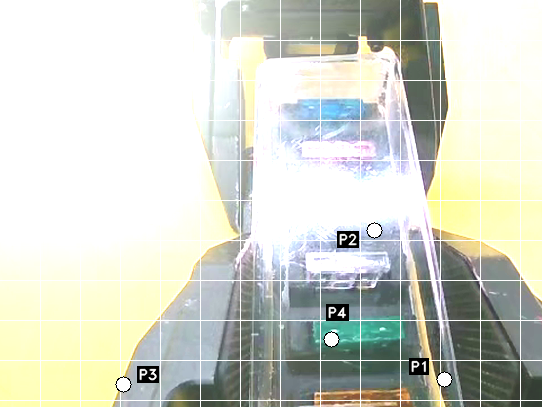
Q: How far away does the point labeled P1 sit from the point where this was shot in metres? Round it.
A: 0.08 m.
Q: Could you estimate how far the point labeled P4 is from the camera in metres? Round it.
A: 0.08 m.
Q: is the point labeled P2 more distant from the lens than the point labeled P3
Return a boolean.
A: True
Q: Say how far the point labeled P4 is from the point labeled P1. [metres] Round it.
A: 0.02 m.
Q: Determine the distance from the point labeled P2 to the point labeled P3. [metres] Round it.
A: 0.06 m.
